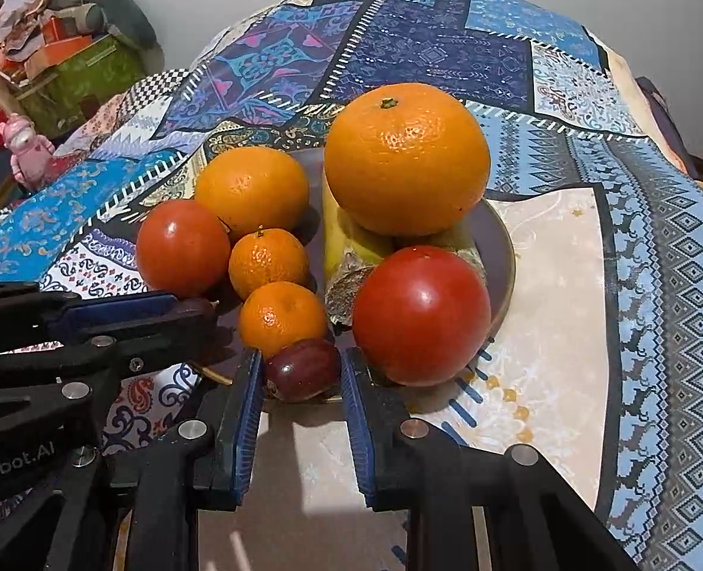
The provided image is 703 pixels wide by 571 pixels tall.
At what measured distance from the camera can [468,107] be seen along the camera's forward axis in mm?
293

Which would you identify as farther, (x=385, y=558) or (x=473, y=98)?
(x=473, y=98)

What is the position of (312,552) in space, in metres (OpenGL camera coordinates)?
(-0.010, -0.093, -0.103)

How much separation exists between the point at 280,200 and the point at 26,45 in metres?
1.739

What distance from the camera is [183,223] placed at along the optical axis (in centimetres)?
14.6

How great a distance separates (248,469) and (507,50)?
1.456 ft

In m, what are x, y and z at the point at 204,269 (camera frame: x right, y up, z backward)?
(-0.064, 0.007, -0.151)

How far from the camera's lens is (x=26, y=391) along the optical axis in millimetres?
56

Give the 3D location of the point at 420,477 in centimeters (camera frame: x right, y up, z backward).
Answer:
(1.5, -3.9, -6.7)

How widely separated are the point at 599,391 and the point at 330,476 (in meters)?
0.116

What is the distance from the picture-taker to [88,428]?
0.064 m

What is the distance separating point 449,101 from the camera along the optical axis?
12.5cm

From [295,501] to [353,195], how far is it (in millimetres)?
113

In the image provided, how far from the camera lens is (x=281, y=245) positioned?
159mm

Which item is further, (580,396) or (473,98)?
(473,98)

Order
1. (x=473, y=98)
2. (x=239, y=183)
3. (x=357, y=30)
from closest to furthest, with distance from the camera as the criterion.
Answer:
(x=239, y=183) < (x=473, y=98) < (x=357, y=30)

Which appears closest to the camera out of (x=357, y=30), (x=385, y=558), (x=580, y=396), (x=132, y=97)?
(x=385, y=558)

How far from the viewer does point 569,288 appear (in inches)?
6.25

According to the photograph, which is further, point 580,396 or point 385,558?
point 580,396

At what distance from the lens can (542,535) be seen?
50mm

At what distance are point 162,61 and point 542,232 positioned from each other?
1.714 meters

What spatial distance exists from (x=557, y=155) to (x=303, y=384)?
25.6 cm

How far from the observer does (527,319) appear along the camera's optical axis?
0.157 m
